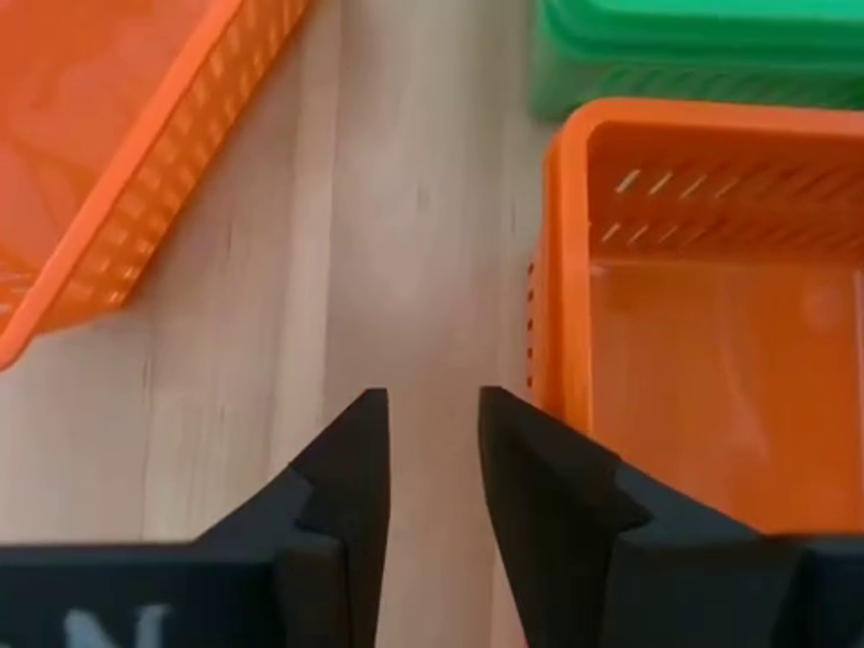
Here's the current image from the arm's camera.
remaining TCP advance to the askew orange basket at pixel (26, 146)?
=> Roughly 7.1 cm.
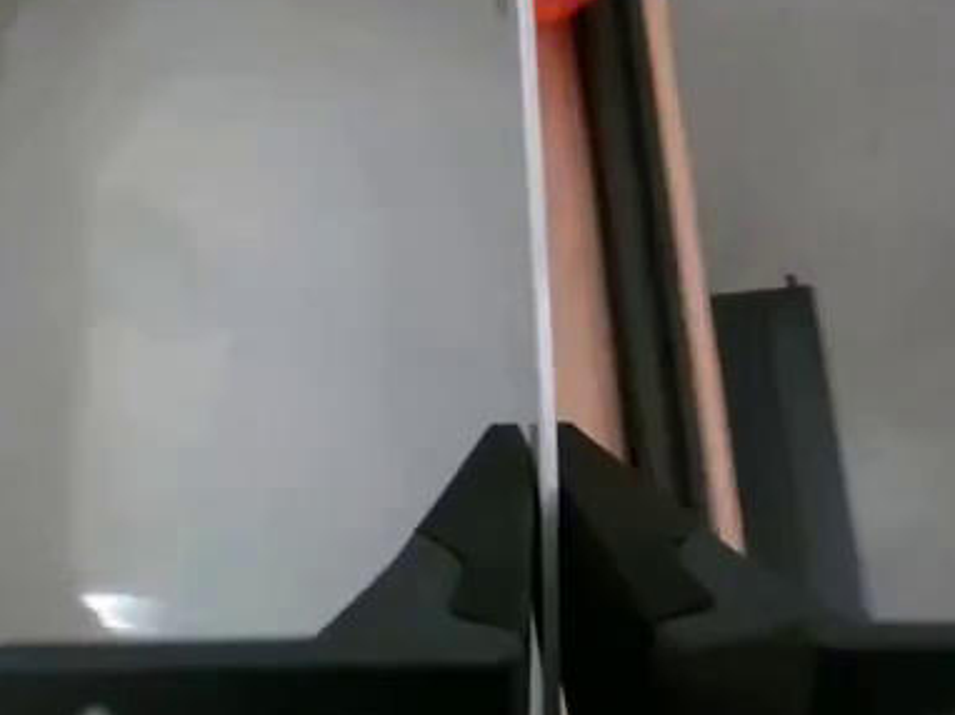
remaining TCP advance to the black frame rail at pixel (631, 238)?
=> Roughly 14.7 cm.
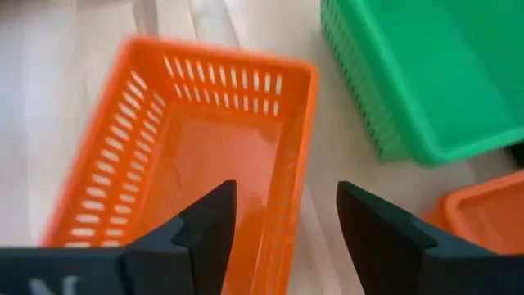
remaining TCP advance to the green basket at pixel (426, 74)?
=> Roughly 12.8 cm.
